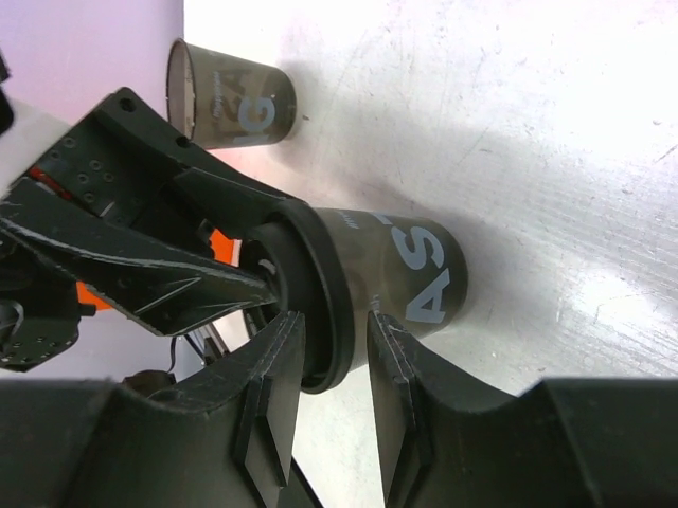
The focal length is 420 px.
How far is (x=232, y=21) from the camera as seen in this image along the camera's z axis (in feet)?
1.491

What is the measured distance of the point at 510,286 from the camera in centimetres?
20.2

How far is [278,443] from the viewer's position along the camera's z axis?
10.0cm

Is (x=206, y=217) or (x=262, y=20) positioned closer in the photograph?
(x=206, y=217)

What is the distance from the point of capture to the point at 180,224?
0.773 feet

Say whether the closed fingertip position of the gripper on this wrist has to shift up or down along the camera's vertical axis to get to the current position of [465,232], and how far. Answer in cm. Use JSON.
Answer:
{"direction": "up", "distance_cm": 3.0}

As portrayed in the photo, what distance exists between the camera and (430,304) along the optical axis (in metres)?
0.203

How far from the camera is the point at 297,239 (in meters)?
0.173

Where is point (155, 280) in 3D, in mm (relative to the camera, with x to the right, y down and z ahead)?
(-89, 14, 203)

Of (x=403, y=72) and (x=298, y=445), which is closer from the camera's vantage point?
(x=403, y=72)

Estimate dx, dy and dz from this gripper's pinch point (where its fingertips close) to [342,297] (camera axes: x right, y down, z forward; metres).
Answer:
(0.005, -0.001, 0.013)

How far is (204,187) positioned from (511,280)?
0.527 feet

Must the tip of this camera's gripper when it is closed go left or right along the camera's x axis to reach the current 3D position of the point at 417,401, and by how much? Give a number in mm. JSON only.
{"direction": "right", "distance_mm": 17}

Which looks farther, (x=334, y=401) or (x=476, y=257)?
(x=334, y=401)

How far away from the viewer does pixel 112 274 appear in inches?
7.84

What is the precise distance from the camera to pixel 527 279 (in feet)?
0.636

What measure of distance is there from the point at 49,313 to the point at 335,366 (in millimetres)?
221

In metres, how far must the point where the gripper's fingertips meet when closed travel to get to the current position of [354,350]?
0.033

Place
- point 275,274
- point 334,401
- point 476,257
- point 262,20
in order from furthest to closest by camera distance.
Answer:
point 262,20
point 334,401
point 476,257
point 275,274

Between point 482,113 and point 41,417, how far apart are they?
21.4 cm

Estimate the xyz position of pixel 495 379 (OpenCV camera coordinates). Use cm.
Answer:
(8.2, 6.5, 21.4)

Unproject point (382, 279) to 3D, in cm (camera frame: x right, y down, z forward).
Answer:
(2.0, 1.2, 18.0)

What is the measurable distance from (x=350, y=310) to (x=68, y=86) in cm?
65.1

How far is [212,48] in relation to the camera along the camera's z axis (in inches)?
20.23

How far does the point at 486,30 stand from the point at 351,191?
137mm

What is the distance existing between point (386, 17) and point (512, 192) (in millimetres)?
140

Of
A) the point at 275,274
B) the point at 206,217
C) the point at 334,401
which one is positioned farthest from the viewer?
the point at 334,401
